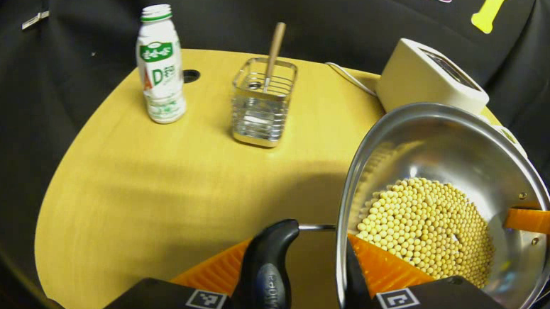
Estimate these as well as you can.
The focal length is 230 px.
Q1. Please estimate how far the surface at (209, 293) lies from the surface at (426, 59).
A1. 435 millimetres

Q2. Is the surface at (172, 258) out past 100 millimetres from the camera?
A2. yes

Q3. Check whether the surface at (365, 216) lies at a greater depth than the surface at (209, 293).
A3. yes

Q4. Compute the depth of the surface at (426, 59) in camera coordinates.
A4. 296 millimetres

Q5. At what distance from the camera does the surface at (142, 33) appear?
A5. 207 millimetres

